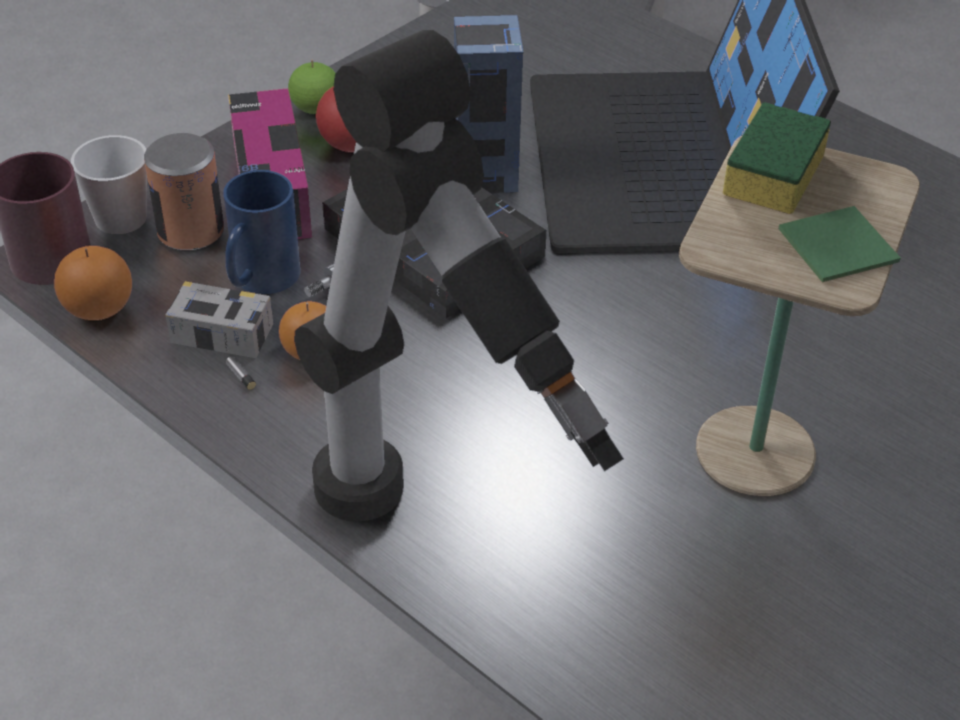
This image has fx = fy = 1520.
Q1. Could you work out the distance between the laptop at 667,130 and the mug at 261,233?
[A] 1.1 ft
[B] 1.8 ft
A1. [B] 1.8 ft

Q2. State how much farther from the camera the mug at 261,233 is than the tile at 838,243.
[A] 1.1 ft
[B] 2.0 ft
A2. [A] 1.1 ft

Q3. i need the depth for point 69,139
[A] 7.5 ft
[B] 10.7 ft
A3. [B] 10.7 ft

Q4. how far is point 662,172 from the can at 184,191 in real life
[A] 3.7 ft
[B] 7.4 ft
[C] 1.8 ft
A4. [C] 1.8 ft

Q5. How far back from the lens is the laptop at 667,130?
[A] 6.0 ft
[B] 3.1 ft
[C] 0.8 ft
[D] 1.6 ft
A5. [A] 6.0 ft

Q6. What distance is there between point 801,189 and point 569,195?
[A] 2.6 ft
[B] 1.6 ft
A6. [B] 1.6 ft

